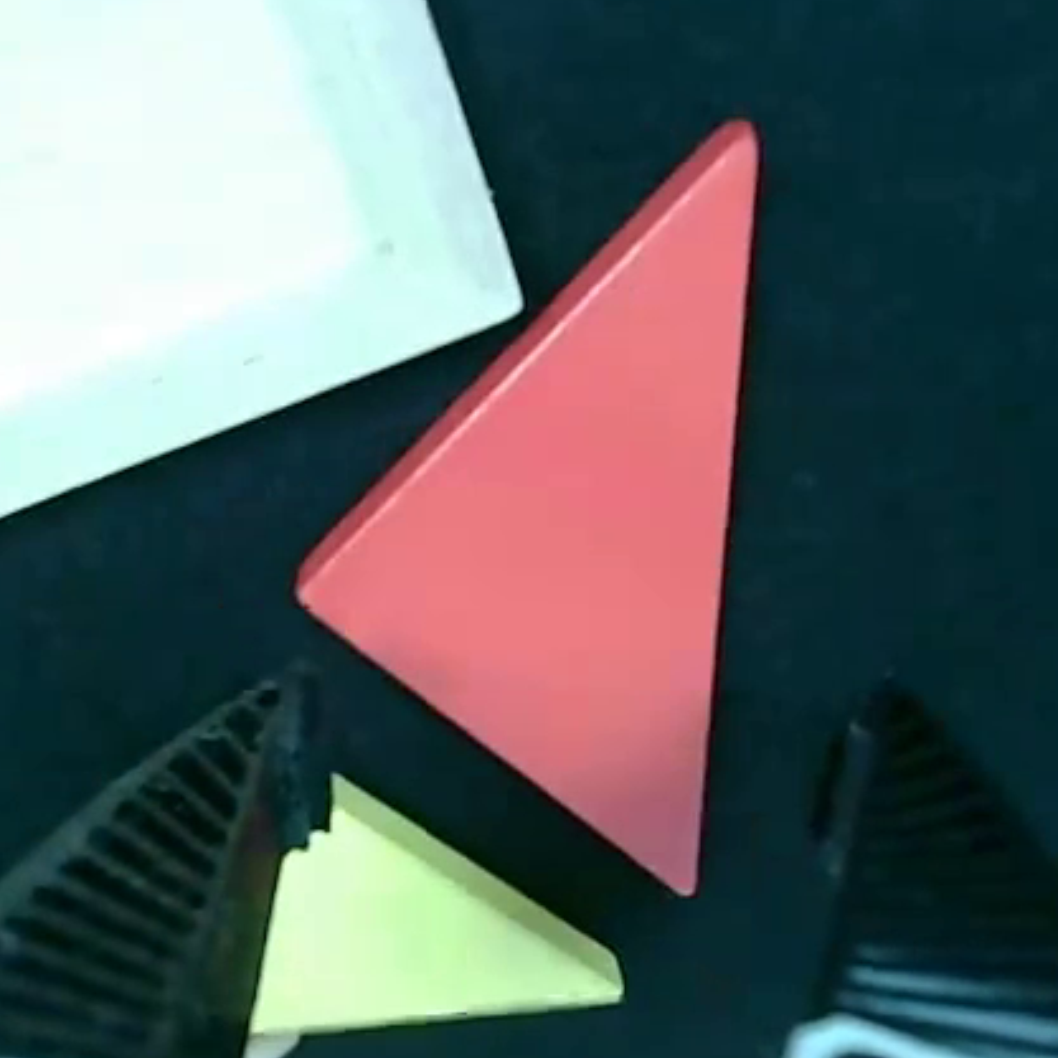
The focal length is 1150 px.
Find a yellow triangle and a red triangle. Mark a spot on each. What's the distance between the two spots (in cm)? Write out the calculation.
Yellow triangle: pixel (414, 934), depth ≈ 16.5 cm
Red triangle: pixel (579, 572), depth ≈ 14.2 cm
Difference in the image plane ≈ 5.6 cm
Depth difference = 16.5 - 14.2 = 2.3 cm
Distance = sqrt(difference in the image plane^2 + depth difference^2) = sqrt(5.6^2 + 2.3^2) = 6.1 cm
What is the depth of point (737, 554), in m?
0.14
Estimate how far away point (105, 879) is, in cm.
9.7
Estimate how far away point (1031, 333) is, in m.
0.13
